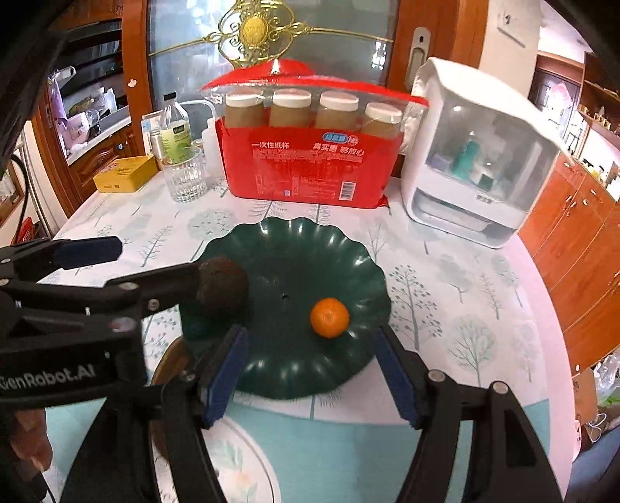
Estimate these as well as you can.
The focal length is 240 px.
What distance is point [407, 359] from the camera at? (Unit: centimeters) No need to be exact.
That's 9 cm.
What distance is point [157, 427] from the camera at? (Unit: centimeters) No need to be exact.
14 cm.
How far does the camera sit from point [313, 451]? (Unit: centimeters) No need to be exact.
I'd say 17 cm.
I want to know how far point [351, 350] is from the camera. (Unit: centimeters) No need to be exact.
It's roughly 23 cm from the lens.
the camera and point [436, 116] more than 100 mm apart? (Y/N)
Y
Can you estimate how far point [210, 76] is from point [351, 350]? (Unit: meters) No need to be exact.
Roughly 0.64 m in a straight line.
